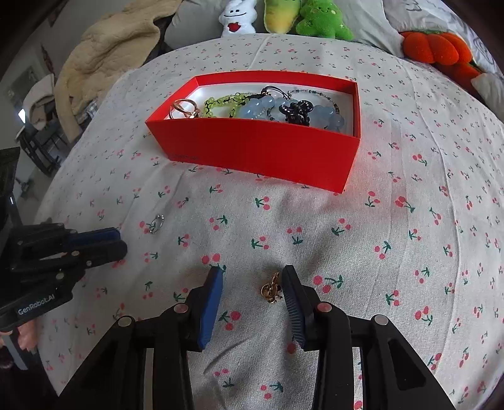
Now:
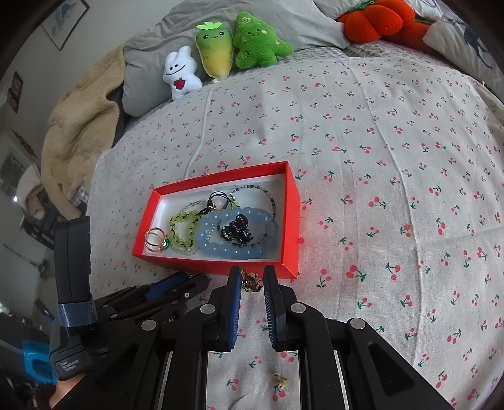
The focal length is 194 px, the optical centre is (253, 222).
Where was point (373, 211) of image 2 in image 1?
[416, 163]
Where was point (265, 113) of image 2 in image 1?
[322, 64]
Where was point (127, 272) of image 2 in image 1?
[120, 160]
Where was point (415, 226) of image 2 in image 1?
[450, 191]
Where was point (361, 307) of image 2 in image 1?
[412, 237]
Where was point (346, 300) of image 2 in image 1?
[398, 225]
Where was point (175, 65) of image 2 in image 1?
[236, 10]
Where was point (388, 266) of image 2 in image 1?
[431, 211]
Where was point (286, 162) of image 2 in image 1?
[355, 84]
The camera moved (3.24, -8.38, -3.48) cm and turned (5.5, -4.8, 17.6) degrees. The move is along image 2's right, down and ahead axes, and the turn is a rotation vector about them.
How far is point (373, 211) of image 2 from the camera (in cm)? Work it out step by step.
Same point in image 1: (416, 163)
Lens distortion: too large to triangulate
Estimated depth ≈ 16.4 cm
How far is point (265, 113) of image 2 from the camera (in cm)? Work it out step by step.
Same point in image 1: (322, 64)
Lens distortion: too large to triangulate
Estimated depth ≈ 27.4 cm
